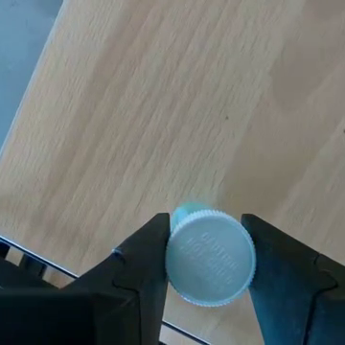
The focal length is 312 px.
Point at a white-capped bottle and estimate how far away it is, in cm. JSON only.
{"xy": [208, 256], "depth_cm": 8.7}
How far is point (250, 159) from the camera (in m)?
0.150
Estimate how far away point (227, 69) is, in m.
0.151
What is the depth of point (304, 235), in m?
0.146
